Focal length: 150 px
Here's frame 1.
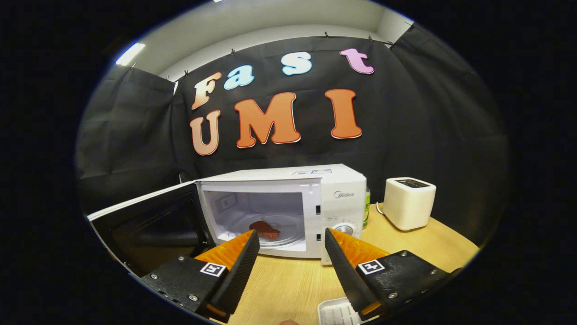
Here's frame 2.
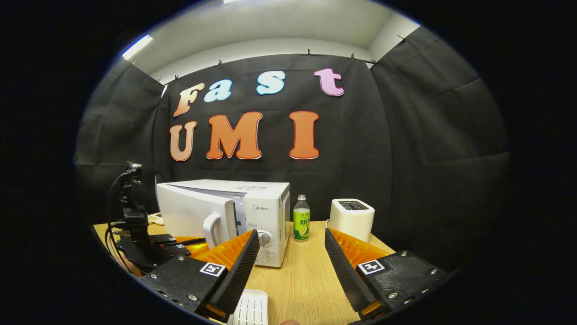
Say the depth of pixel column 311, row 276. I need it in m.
Around 0.267 metres.
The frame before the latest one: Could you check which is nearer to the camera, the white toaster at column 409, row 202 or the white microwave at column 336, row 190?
The white microwave.
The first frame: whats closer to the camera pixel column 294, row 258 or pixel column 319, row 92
Pixel column 294, row 258.
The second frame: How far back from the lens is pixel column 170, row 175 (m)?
Around 0.822 metres.
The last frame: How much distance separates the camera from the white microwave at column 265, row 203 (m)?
Around 0.302 metres.
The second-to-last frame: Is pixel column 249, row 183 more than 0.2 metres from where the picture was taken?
Yep.
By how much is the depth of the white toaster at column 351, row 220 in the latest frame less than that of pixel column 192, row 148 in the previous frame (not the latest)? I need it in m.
0.475 metres.
